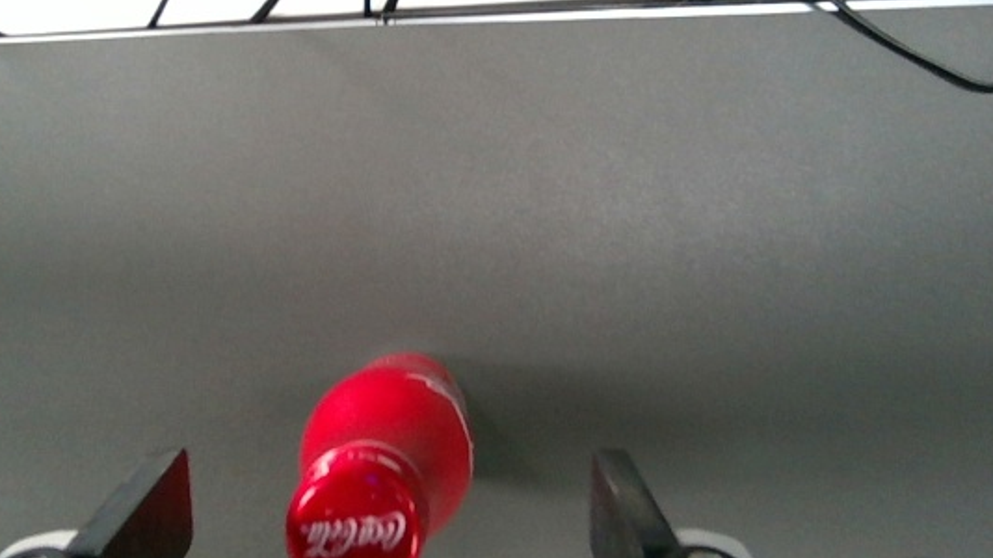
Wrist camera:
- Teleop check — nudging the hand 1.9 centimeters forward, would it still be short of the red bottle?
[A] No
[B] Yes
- B
